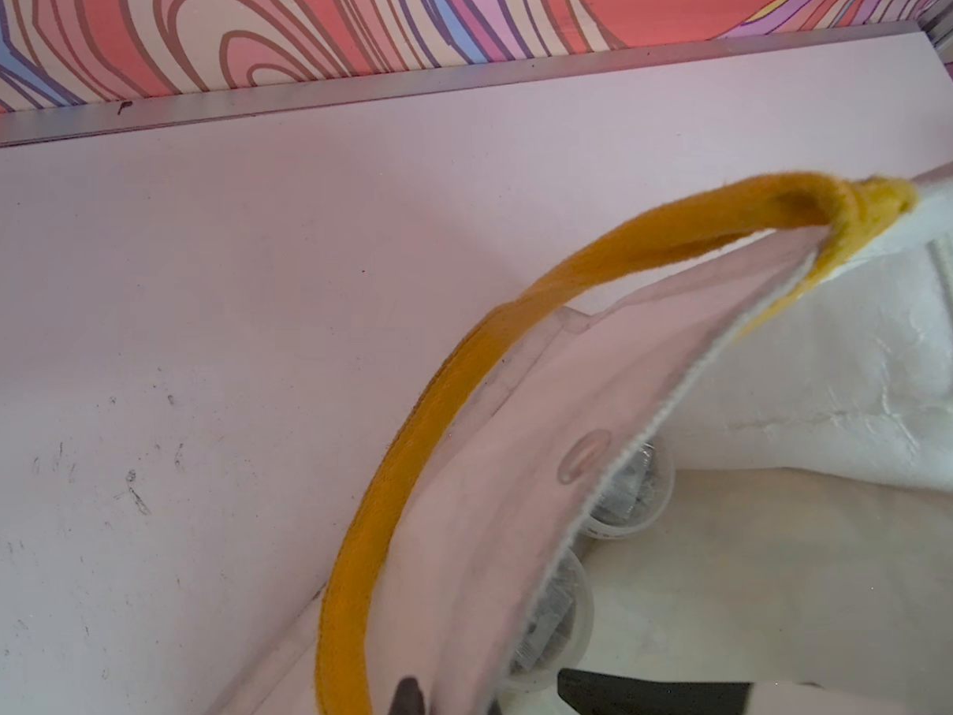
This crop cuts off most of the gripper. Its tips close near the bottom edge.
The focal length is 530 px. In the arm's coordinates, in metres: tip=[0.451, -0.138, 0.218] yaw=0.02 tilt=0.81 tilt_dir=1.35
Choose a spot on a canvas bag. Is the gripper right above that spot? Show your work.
Canvas bag: pixel (943, 374)
Spot straight below the gripper: (338, 636)
Offset right in the image ≈ 0.186 m
Offset up in the image ≈ 0.086 m
Image right, in the arm's axes = (cos(yaw), sin(yaw)) = (cos(0.02), sin(0.02)) = (1.000, 0.020)
Image up, in the arm's axes = (-sin(yaw), cos(yaw)) = (-0.020, 1.000)
Move = offset right × image right + offset up × image up = 0.186 × (1.000, 0.020) + 0.086 × (-0.020, 1.000) = (0.184, 0.090) m
New position = tip + move = (0.451, -0.138) + (0.184, 0.090) = (0.635, -0.048) m
Distance to move = √(0.184² + 0.090²) = 0.205 m
Lined up (within 0.02 m)? 0.205 ≥ 0.02, so no
